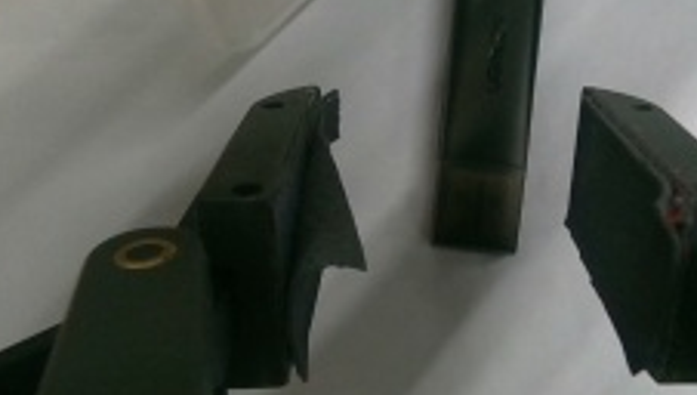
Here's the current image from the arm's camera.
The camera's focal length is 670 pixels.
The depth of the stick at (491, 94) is 12.5 cm.
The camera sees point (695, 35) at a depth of 13.5 cm.
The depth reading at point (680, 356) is 8.0 cm.
